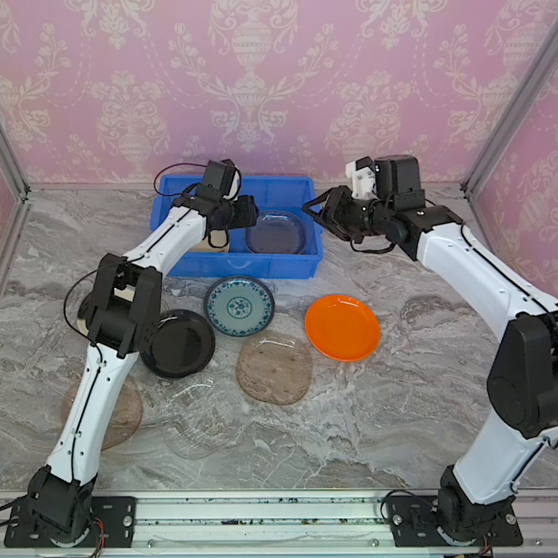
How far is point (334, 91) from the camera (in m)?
1.053
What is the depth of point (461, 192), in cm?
124.9
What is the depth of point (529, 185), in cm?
105.5
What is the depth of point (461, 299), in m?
1.027
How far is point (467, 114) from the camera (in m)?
1.101
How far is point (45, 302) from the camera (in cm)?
102.3
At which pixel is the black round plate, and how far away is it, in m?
(171, 348), 0.946 m
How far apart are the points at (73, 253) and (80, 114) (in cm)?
32.5
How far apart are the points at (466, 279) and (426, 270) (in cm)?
52.7
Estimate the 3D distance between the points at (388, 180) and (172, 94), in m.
0.552
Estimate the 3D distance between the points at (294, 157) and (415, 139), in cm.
29.9
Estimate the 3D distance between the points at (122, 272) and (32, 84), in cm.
59.0
